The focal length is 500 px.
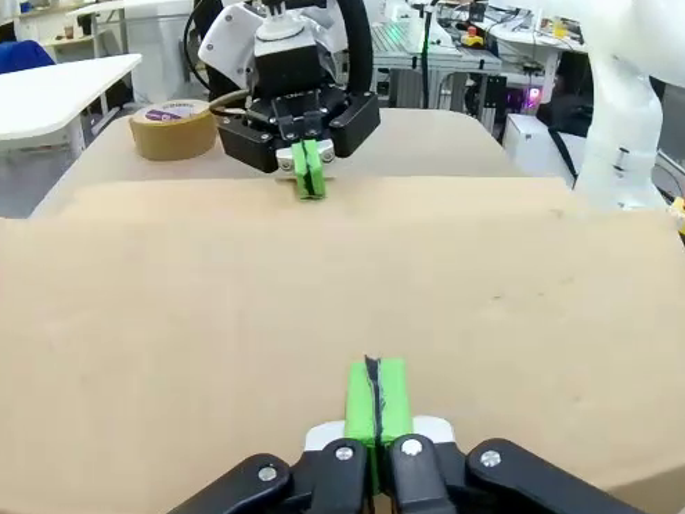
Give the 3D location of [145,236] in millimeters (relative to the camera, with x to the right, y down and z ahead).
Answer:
(-93, -10, 226)

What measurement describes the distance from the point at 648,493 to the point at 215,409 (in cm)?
16.5

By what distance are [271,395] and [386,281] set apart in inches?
2.81

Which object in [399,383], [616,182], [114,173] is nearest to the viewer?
[399,383]

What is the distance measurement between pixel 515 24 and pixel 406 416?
2407 mm

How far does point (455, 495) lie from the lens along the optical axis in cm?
9.8

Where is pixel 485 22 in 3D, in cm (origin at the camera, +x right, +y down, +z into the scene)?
(69.6, -113.8, 219.7)

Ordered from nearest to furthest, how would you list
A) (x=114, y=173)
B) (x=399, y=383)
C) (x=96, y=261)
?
(x=399, y=383)
(x=96, y=261)
(x=114, y=173)

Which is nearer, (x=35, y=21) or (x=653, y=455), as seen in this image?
(x=653, y=455)

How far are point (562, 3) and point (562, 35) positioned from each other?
7.70 inches

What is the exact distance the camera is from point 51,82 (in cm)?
104.0

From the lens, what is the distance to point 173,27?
128.04 inches

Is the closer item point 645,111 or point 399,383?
point 399,383

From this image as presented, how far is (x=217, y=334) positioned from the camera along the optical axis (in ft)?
0.57

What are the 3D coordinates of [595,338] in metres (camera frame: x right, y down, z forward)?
(0.105, 0.034, 0.189)

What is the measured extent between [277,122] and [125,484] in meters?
0.27

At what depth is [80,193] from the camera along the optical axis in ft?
1.09

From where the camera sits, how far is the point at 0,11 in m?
3.49

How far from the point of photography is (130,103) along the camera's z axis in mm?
3427

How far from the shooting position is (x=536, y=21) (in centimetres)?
198.3

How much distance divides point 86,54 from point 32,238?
3.90 meters

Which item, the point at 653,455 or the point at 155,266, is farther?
the point at 155,266

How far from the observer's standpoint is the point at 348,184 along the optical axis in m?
0.34
